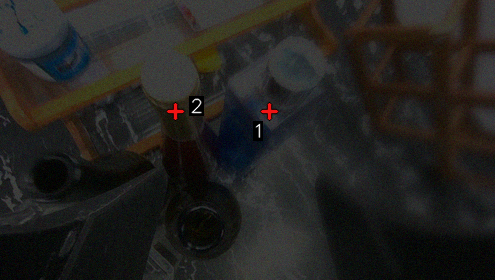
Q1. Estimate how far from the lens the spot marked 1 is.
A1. 172 mm

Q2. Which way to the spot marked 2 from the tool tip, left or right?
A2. left

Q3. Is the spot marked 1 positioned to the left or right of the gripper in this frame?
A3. right

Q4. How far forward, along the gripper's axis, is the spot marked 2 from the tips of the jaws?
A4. 14 mm

